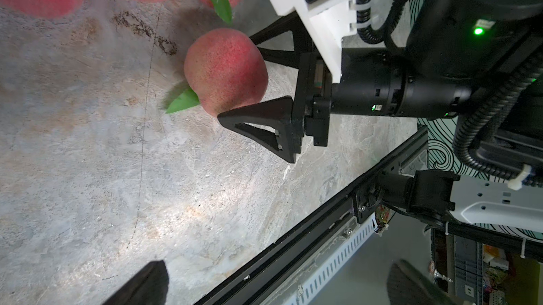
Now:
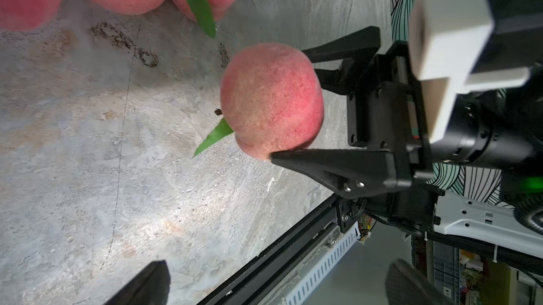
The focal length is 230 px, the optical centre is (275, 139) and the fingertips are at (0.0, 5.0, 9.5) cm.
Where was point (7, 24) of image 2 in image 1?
[40, 11]
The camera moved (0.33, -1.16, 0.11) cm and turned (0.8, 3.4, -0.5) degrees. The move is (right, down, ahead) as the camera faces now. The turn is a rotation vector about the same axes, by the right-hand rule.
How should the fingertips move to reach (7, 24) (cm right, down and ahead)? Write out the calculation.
Match in image 1: (40, 11)
Lens distortion: small
Corrected for the turn = (40, 11) rotated by (-0.8, -3.4, 0.5) degrees = (14, 5)
Parallax in y = 5 - 24 = -19 px
Pixels from centre = 5 - 139 = -134 px
Depth = (focal length * move down - pixels from centre * move ahead) / parallax = (230 * (-1.16) - (-134) * 0.11) / (-19) = (-266.8 - (-14.74)) / (-19) = -252.06 / (-19) = 13.3 cm
Right of the camera ~ -15.5 cm
Down from the camera ~ -6.3 cm
Offset = (right, down, depth) - fingertips = (-15.5, -6.3, 13.3) - (0.0, 5.0, 9.5) = (-15.5, -11.3, 3.8) cm
Between the fingers? no
